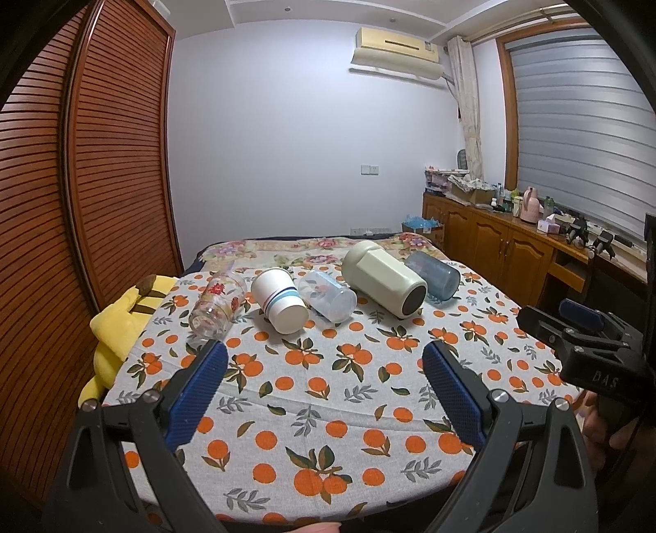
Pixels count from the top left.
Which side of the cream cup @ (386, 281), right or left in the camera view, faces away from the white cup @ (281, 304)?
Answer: right
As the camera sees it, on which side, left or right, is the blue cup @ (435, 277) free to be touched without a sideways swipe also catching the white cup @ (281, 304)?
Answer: right
